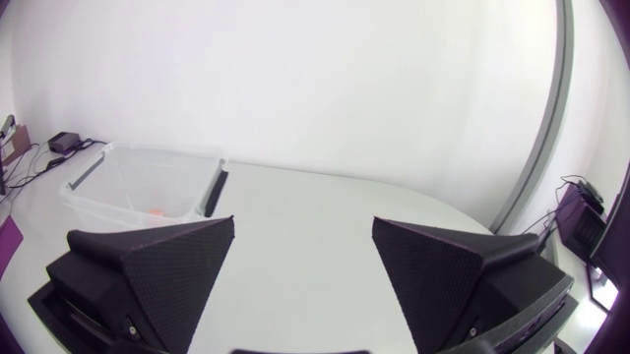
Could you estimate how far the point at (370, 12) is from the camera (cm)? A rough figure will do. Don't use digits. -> forty-four centimetres
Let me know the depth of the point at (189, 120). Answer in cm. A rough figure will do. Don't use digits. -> sixty-one centimetres
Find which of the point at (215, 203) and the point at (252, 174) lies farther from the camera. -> the point at (252, 174)
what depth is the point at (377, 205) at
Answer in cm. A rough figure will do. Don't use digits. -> fifty-five centimetres
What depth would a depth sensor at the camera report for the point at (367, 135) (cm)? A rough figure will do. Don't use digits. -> sixty centimetres
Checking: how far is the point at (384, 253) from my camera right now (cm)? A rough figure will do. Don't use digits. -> nine centimetres
